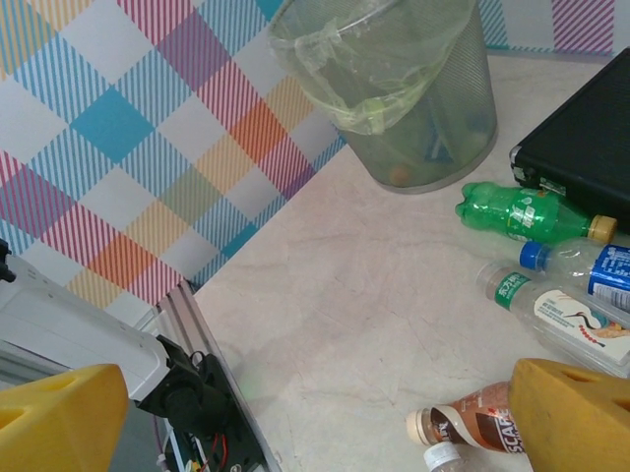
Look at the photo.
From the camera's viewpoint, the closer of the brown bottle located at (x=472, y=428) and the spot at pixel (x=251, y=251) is the brown bottle located at (x=472, y=428).
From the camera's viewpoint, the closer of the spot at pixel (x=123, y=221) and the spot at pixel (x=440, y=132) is the spot at pixel (x=440, y=132).
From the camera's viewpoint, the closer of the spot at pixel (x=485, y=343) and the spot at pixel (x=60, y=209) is the spot at pixel (x=485, y=343).
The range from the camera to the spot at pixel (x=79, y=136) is 0.585 metres.
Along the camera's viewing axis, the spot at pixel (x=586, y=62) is 0.583 metres out.
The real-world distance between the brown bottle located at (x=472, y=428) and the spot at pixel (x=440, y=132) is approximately 0.345 metres.
